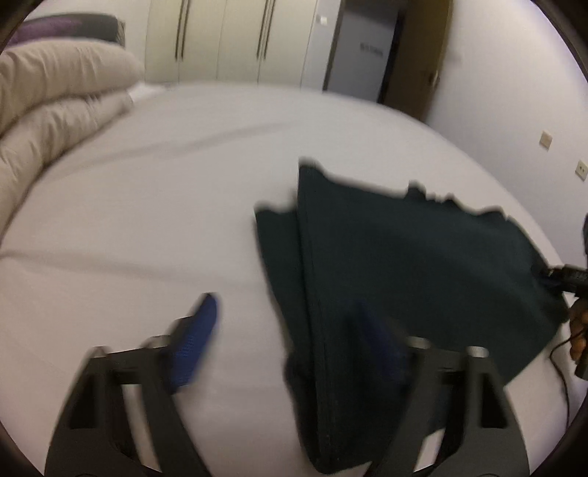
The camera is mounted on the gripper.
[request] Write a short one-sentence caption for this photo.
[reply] A dark cloth lies spread over a white bed, with blurry black gripper fingers in the foreground.
[request] Depth of point x=444, y=131 from the viewer?
[reply] The range from the camera to point x=444, y=131 is 1.65m.
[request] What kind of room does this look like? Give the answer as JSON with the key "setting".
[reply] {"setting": "bedroom"}
[request] Check which of point x=158, y=72 and point x=122, y=357 is farther from the camera.
[reply] For point x=158, y=72 versus point x=122, y=357, the deeper object is point x=158, y=72.
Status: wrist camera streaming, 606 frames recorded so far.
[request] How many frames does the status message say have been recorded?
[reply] 606 frames
[request] how far away is the white bed sheet @ x=146, y=206 from the camera in this shot
[reply] Looking through the camera, the white bed sheet @ x=146, y=206 is about 0.17m away.
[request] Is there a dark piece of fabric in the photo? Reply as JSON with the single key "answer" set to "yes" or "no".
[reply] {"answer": "yes"}
